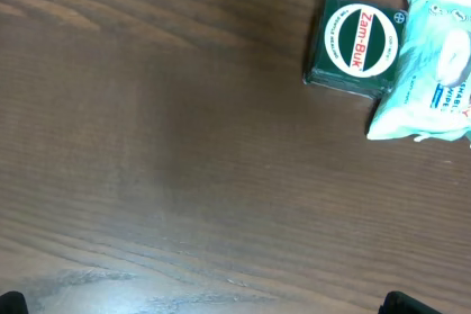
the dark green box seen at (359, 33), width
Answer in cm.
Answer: 6.3 centimetres
